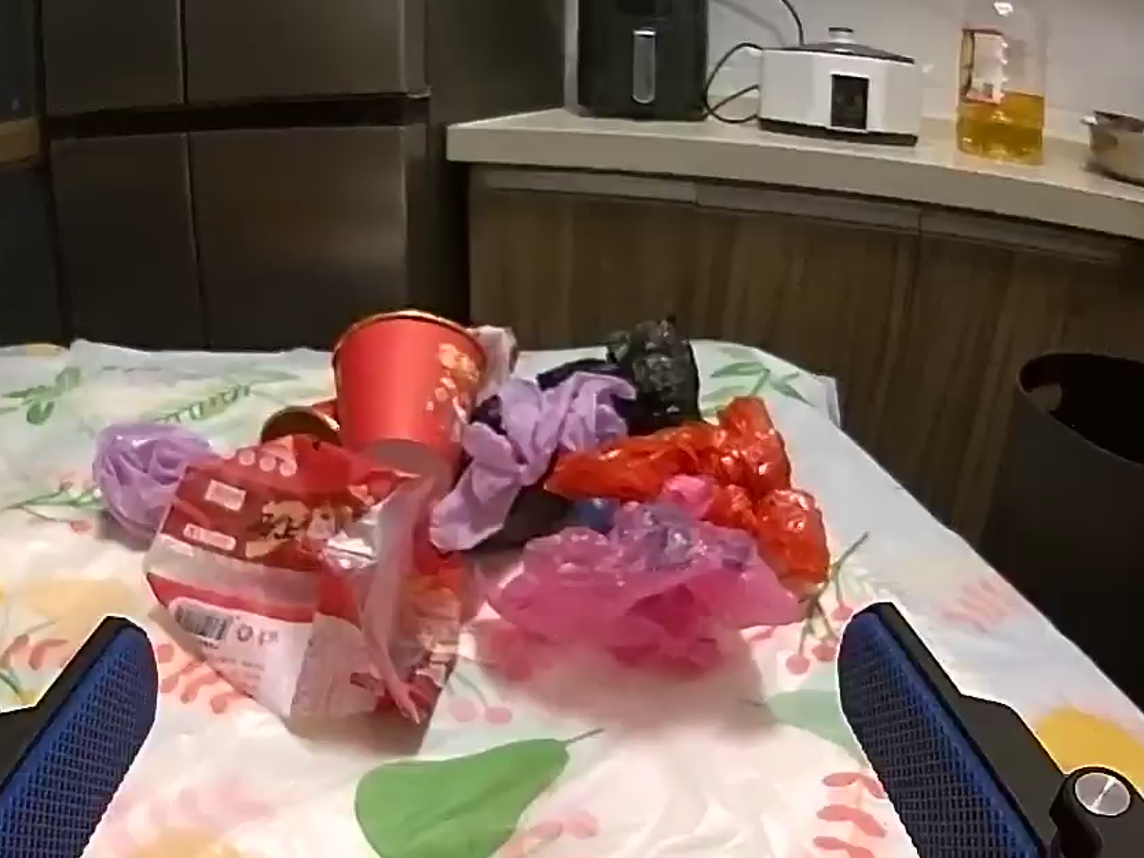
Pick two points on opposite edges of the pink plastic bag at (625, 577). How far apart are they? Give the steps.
Real size: about 11.0 cm
Opposite edges: (524, 552), (796, 620)
Size in the image = sqrt((796 - 524)^2 + (620 - 552)^2) = 280 px
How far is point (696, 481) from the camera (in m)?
0.38
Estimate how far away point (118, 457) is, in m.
0.41
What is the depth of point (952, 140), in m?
1.24
